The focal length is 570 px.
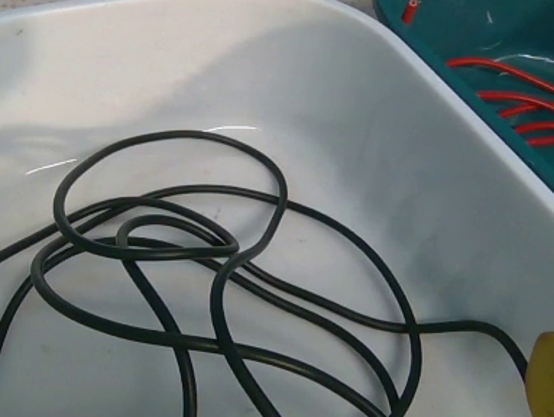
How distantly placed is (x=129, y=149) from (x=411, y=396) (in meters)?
0.13

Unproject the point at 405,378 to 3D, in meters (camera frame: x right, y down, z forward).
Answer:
(0.039, 0.052, 0.181)

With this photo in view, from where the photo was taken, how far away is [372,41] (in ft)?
0.62

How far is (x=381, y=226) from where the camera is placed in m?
0.21

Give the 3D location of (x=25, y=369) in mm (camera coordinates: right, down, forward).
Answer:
(-72, 46, 161)

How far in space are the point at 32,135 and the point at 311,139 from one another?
10.7cm

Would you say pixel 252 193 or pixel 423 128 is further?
pixel 252 193

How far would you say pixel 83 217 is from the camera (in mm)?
195

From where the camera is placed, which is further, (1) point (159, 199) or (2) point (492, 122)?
(1) point (159, 199)

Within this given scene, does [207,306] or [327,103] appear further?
[327,103]

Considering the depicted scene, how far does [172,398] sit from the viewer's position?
16.5 cm

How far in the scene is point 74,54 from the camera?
0.591 feet

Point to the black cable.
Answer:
(224, 251)

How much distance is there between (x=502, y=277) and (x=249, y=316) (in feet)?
0.25

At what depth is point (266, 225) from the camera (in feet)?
0.69

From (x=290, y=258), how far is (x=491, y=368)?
71 mm

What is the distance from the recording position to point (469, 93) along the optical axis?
17.5cm

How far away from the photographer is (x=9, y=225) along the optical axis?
0.612ft
